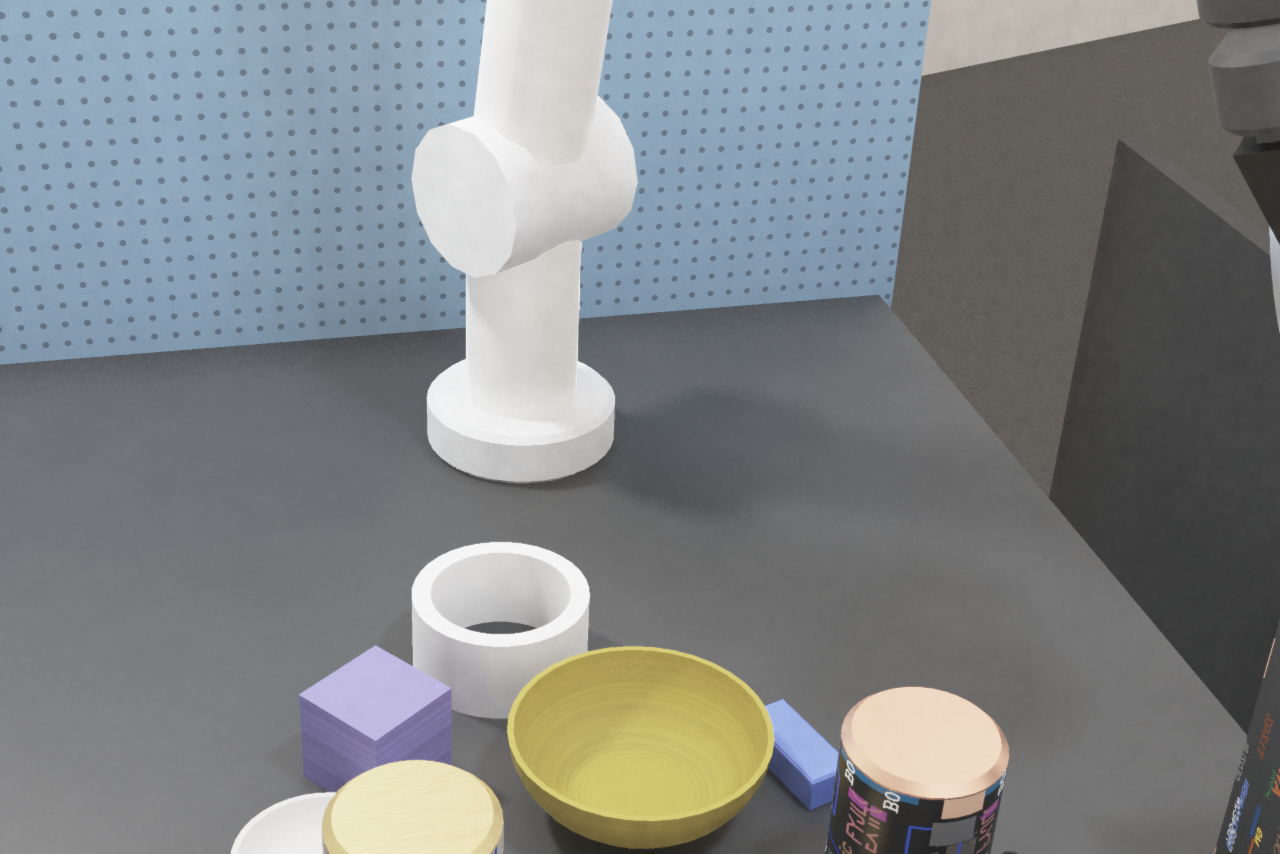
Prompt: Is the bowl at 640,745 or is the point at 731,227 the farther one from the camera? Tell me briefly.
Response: That's the point at 731,227.

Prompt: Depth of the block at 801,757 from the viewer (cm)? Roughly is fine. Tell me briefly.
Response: It's 92 centimetres away.

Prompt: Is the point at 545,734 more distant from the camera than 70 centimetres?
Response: Yes.

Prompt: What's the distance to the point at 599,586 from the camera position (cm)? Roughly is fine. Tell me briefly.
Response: The point at 599,586 sits about 107 centimetres away.

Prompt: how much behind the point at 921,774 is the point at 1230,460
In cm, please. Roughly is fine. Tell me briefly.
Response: Around 55 centimetres, I think.

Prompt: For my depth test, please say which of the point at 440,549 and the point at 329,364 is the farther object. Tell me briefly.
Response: I'd go with the point at 329,364.

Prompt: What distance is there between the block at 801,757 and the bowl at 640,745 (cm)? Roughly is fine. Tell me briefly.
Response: Around 9 centimetres.

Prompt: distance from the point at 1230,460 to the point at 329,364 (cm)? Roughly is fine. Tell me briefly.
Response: Around 66 centimetres, point to point.

